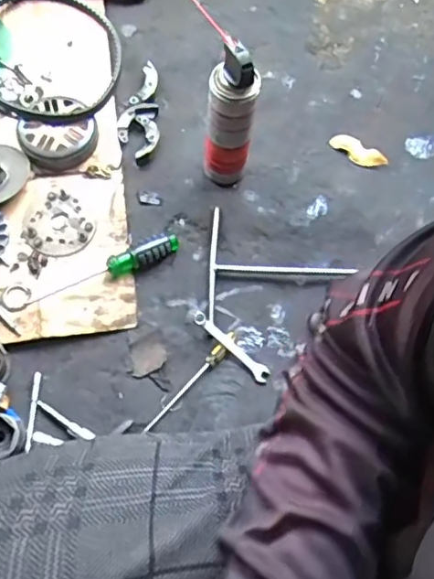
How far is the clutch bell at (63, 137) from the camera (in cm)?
87.7
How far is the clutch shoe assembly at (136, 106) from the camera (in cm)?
91.5
